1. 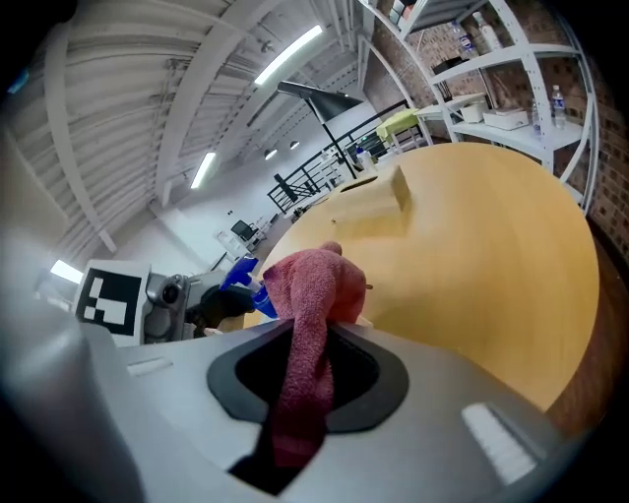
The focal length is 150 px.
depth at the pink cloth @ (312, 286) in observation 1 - 0.08 meters
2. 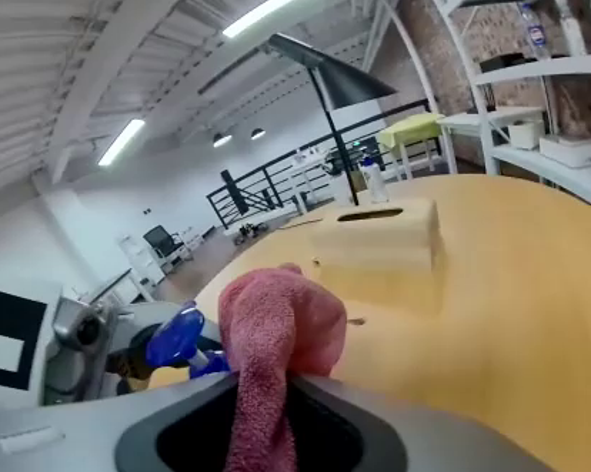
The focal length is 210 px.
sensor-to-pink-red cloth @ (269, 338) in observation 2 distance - 0.07 meters
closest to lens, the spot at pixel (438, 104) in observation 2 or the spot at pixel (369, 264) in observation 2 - the spot at pixel (369, 264) in observation 2
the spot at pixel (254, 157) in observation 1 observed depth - 4.75 meters
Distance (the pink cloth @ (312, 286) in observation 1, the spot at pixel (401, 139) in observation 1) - 3.60 meters
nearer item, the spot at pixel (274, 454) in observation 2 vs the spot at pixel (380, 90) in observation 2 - the spot at pixel (274, 454) in observation 2
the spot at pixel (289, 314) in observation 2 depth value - 0.08 meters
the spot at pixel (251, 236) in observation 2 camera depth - 3.63 meters
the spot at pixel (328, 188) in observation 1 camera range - 3.26 meters
